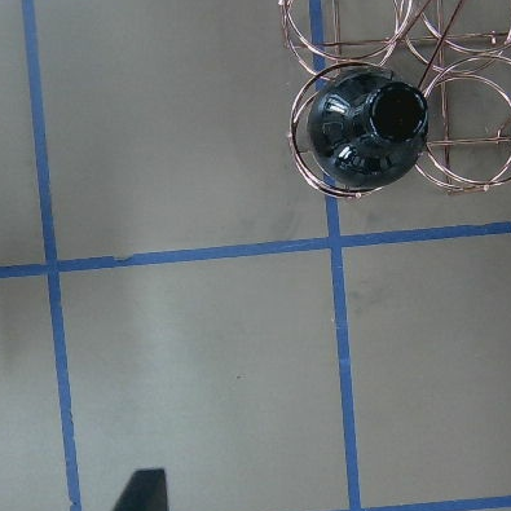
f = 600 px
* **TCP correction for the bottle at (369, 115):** 1.7 cm to the right and 10.7 cm up.
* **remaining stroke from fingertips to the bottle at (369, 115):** 11.2 cm.
